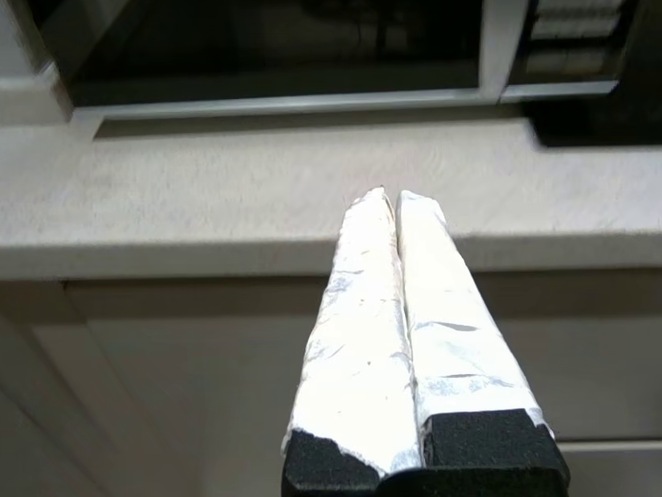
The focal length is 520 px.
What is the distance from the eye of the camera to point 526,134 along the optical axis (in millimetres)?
451

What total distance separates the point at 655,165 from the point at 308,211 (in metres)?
0.275

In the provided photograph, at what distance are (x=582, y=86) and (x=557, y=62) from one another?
3.6 centimetres

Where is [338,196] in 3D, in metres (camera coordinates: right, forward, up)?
(0.006, 0.418, 0.041)

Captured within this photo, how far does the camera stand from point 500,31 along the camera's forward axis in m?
0.432

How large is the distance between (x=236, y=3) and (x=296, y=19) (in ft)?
0.168

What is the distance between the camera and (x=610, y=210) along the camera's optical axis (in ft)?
1.241

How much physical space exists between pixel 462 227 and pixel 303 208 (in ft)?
0.404

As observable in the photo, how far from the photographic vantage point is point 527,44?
438mm

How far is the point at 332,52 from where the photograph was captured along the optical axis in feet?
1.511

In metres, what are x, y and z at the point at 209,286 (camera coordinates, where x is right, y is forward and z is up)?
(-0.102, 0.445, -0.032)

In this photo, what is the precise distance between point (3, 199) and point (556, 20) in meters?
0.488

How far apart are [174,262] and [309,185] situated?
0.409ft

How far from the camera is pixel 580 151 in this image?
42.5cm

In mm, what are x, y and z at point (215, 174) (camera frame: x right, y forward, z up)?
(-98, 450, 63)

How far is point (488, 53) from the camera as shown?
1.468 ft

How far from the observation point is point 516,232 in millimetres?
376

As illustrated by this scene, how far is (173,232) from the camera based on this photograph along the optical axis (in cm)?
40.9
